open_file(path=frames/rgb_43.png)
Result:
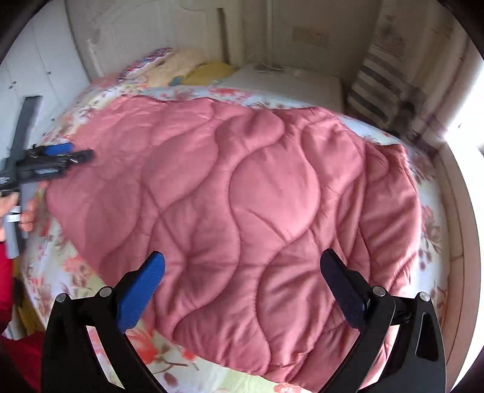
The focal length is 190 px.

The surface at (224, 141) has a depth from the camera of 219mm.
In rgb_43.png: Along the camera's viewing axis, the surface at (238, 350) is 111mm out.
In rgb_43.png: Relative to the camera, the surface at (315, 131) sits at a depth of 206mm.
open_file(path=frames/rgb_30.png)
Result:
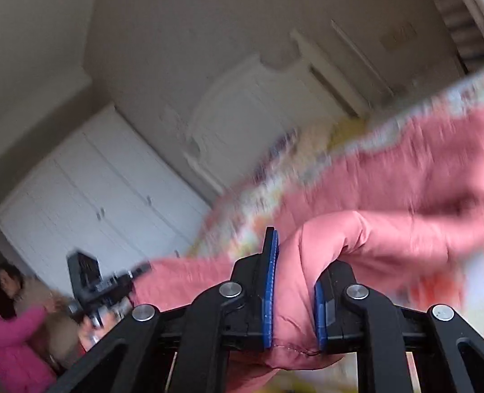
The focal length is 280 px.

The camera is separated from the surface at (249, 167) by 2062mm.
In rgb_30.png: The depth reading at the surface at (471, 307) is 189mm.
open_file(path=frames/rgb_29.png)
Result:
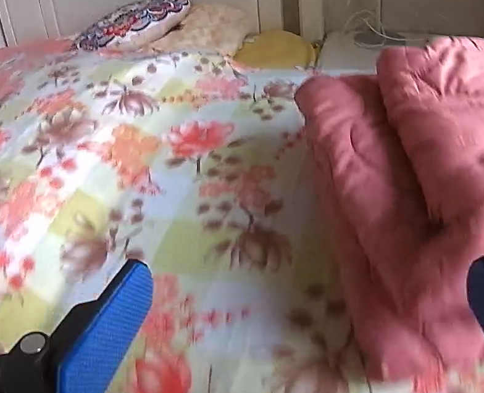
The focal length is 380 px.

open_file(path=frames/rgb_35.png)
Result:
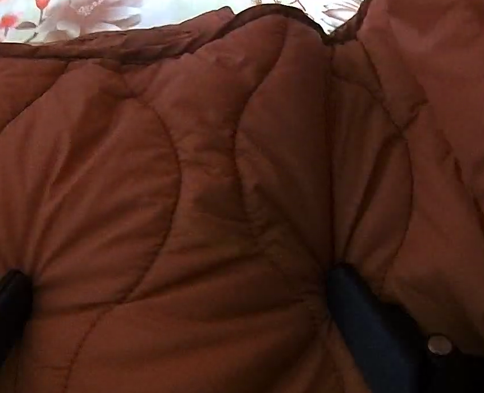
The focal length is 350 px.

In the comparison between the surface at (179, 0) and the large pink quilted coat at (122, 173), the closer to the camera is the large pink quilted coat at (122, 173).
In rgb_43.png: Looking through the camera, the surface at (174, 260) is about 148mm away.
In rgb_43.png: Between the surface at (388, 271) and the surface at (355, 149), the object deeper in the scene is the surface at (355, 149).
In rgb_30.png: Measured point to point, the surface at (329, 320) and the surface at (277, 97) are 1568mm apart.
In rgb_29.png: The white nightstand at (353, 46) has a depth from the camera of 969mm.
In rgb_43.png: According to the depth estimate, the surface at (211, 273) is 143mm from the camera.
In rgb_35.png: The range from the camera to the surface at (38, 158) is 100mm.
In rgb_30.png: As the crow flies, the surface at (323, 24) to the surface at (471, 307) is 1310mm.
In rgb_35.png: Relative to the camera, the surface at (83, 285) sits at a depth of 90mm.
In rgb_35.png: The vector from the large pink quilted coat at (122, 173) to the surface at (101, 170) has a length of 7mm.
